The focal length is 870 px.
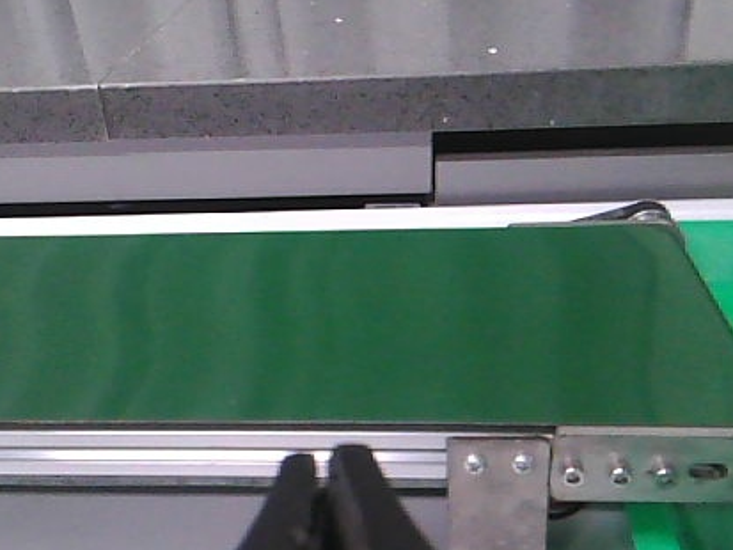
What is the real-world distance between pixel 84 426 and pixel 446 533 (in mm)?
138

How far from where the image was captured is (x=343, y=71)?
584mm

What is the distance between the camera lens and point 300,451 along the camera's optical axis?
0.989 feet

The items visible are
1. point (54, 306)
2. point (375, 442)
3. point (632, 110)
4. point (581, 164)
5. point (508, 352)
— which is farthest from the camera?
point (581, 164)

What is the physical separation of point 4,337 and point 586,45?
0.432m

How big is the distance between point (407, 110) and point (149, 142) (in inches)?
7.24

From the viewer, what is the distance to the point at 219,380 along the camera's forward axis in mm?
323

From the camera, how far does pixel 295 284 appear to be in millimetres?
385

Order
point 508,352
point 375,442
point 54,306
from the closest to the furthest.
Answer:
point 375,442, point 508,352, point 54,306

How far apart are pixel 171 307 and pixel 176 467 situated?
8.7 cm

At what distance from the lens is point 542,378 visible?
12.49 inches

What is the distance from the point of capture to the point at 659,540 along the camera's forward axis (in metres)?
0.299

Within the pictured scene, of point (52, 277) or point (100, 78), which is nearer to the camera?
point (52, 277)

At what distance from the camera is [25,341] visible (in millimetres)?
351

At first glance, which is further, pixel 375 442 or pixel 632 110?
pixel 632 110

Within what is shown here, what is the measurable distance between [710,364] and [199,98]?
1.246ft

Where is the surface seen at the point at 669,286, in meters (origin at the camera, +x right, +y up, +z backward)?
(0.125, -0.005, -0.372)

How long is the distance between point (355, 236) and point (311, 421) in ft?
0.465

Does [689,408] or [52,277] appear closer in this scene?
[689,408]

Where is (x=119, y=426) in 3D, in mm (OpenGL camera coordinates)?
(-86, -53, -301)

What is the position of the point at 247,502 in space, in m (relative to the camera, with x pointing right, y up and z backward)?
(-0.051, -0.097, -0.369)

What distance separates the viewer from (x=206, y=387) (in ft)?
1.046

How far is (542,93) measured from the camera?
1.870 ft
